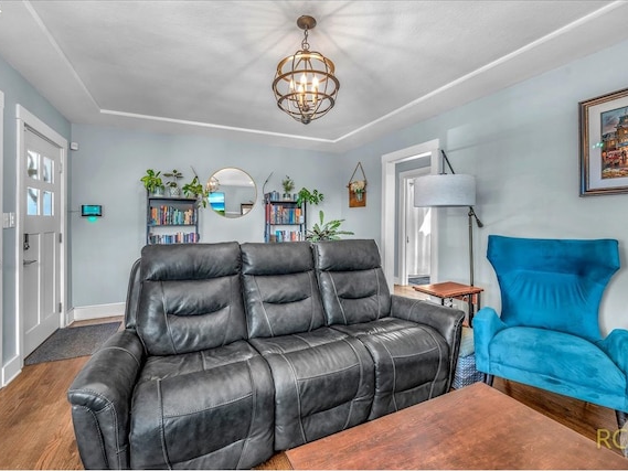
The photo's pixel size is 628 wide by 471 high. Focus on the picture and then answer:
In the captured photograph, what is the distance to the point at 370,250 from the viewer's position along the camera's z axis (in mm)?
2581

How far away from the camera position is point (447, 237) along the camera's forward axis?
3459 millimetres

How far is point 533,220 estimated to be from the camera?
106 inches

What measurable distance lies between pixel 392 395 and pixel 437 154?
272cm

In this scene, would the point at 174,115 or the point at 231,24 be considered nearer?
the point at 231,24

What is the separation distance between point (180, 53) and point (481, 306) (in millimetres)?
3551

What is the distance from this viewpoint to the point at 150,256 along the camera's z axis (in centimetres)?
187

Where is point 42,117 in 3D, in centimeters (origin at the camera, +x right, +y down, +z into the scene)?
(-264, -115, 285)

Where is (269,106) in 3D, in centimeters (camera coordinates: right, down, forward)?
(-51, -147, 342)

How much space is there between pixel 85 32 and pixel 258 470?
2936 mm

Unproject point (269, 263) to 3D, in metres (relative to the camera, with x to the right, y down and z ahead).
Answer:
(-0.32, 0.20, 2.15)

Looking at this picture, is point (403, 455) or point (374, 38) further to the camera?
point (374, 38)

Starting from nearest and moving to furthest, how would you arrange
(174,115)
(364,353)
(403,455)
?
(403,455) → (364,353) → (174,115)

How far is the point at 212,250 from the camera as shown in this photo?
6.57 feet

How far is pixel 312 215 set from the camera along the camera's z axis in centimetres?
526

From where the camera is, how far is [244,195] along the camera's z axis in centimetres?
466

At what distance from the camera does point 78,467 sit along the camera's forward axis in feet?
4.75

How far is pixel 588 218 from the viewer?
236cm

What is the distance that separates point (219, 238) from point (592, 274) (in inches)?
161

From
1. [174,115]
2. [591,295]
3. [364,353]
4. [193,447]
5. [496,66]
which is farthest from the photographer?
[174,115]

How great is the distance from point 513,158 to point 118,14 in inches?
129

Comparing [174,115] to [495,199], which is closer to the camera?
[495,199]

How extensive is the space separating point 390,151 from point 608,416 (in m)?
3.37
